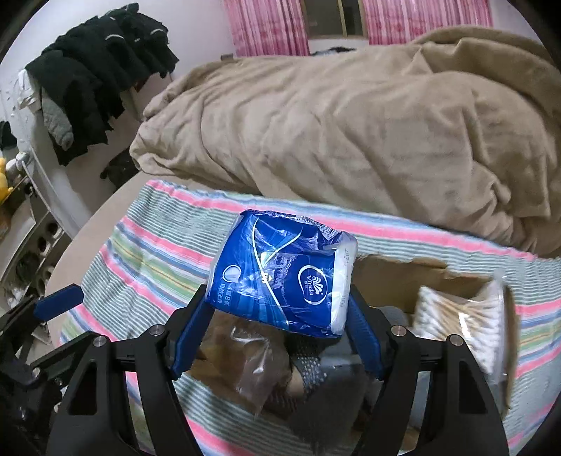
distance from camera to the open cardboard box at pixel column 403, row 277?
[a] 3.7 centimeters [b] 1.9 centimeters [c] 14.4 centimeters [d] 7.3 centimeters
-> [c]
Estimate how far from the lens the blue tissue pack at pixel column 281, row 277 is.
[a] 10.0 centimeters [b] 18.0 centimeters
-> [a]
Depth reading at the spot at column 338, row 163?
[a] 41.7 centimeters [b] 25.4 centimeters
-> [b]
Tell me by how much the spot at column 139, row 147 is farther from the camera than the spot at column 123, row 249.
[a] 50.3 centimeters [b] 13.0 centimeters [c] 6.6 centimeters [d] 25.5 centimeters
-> [d]
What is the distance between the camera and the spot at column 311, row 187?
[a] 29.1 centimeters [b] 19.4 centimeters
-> [a]
